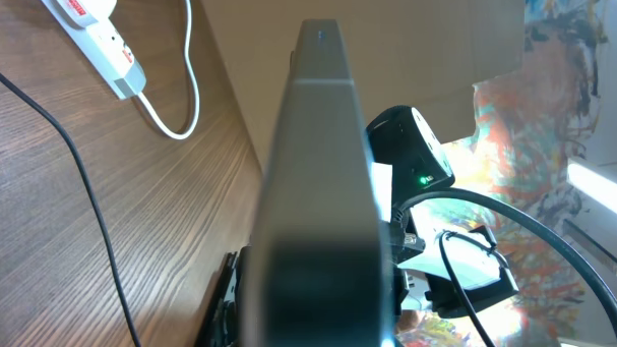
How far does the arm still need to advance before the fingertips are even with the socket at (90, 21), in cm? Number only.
32.4

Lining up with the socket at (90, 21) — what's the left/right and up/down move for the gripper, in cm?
left: 25.5 / up: 5.5

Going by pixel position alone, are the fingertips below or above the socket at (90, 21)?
below

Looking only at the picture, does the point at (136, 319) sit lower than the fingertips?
yes

